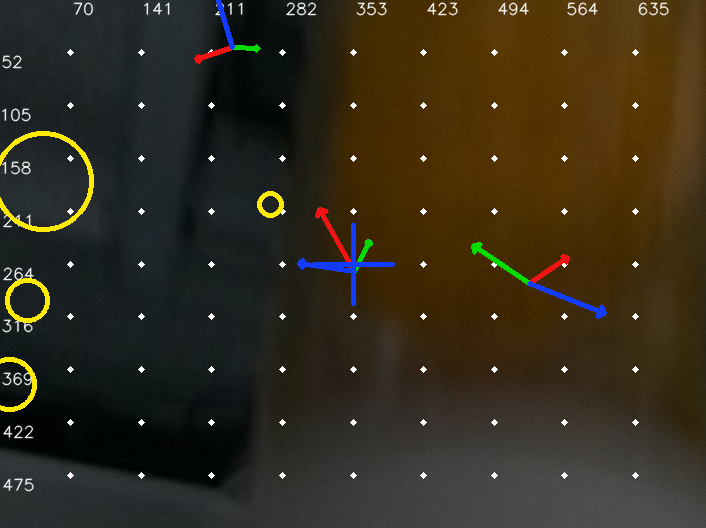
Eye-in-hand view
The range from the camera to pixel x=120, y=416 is 2.35 metres.
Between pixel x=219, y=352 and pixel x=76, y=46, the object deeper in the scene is pixel x=219, y=352.
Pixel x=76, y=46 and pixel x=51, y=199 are 0.34 metres apart.
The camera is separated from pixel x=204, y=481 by 2.28 metres.
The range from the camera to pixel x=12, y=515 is 1.91 metres.
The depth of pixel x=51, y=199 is 1.85 metres.
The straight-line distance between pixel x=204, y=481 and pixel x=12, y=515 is 0.45 metres.
